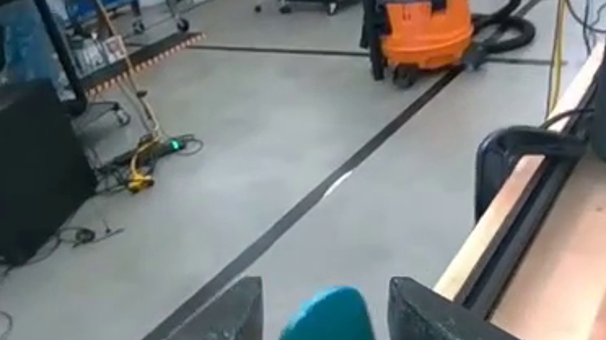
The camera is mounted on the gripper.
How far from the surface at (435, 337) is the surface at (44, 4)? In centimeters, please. 317.8 centimeters
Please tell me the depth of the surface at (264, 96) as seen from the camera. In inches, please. 119.8 inches
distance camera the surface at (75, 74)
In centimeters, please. 307.9 centimeters
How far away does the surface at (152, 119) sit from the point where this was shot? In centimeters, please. 287.2 centimeters
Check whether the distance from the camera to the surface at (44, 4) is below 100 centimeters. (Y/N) N
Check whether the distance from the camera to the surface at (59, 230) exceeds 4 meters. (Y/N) N
